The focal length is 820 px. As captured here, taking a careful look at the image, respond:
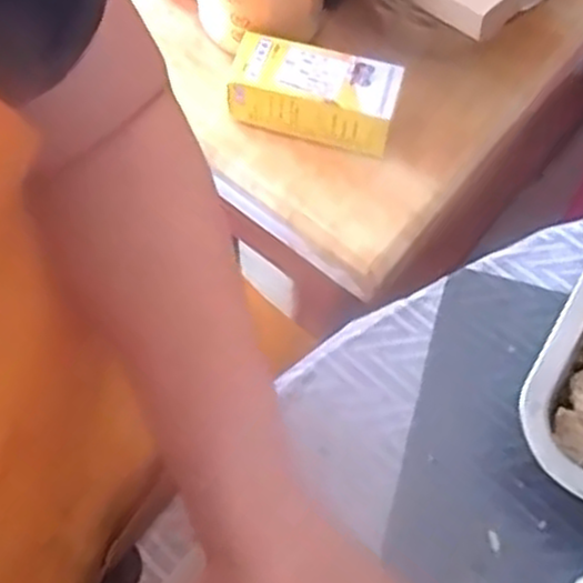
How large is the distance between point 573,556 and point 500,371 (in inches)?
3.74

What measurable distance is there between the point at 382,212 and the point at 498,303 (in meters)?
0.194

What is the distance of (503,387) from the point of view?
45.6 centimetres

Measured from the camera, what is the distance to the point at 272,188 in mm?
663

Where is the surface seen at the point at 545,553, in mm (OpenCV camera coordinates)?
(123, 125, 424)

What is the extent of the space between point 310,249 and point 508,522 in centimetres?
28.6

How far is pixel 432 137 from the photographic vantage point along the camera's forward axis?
0.693m

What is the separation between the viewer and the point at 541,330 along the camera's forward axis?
0.467 metres

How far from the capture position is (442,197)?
66.8 centimetres

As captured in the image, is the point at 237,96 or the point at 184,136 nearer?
the point at 184,136

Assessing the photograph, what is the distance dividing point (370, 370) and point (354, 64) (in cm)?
28.7

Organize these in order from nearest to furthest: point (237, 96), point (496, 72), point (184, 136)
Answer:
point (184, 136) < point (237, 96) < point (496, 72)

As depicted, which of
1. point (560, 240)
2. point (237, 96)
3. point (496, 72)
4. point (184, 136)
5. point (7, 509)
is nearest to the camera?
point (7, 509)

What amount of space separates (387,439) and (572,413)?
0.094 meters

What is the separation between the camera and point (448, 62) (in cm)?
72.3

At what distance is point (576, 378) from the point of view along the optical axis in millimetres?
438

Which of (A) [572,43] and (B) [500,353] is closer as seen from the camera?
(B) [500,353]

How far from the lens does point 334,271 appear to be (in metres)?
0.659

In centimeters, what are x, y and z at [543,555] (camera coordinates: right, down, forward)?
(12.2, 12.6, 42.5)

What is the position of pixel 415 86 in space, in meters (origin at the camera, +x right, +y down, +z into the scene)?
(0.111, -0.183, 0.717)

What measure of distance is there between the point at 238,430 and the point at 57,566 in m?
0.131

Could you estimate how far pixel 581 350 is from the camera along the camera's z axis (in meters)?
0.457

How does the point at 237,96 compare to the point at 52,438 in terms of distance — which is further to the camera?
the point at 237,96
